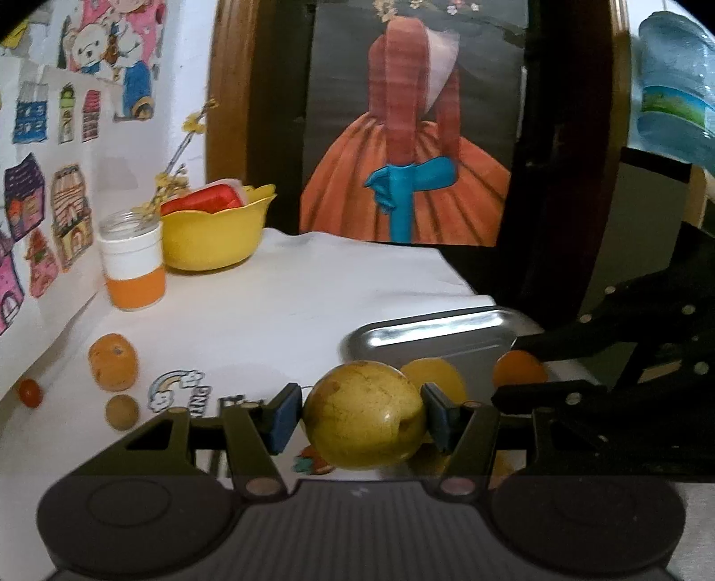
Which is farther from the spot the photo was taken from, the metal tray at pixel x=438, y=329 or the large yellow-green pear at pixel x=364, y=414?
metal tray
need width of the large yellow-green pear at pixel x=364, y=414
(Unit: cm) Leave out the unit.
5
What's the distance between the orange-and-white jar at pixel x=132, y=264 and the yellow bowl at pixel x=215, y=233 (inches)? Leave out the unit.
5
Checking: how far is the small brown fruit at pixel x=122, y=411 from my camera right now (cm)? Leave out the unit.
18
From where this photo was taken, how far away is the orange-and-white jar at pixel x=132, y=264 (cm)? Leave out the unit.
30
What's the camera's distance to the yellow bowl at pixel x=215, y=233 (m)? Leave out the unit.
0.38
